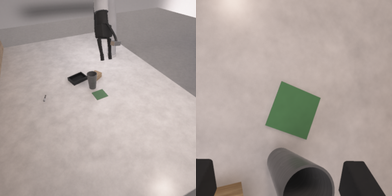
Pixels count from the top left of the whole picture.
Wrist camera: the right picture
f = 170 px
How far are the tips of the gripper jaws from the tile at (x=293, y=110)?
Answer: 21.7 centimetres
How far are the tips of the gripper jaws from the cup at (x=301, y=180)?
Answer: 19.4 centimetres
